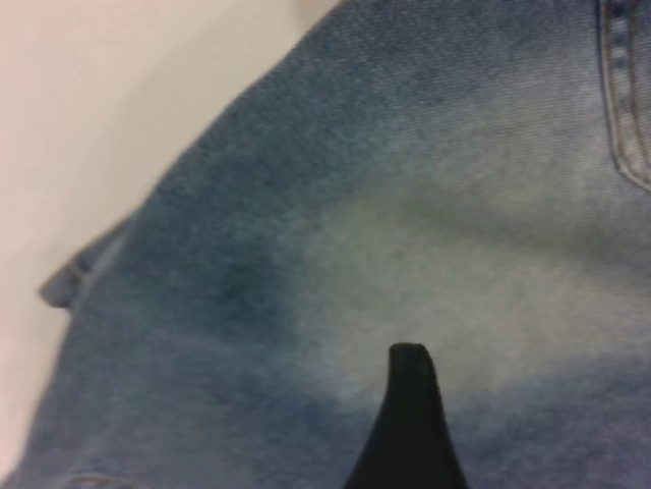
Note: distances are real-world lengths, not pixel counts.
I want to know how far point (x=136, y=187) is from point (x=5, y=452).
125 mm.
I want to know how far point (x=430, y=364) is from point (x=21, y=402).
194 mm.
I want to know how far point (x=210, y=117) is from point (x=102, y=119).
37 mm.
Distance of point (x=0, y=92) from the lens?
215 mm.
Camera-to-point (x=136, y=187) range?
220 mm.
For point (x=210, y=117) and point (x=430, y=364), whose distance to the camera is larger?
Point (x=210, y=117).
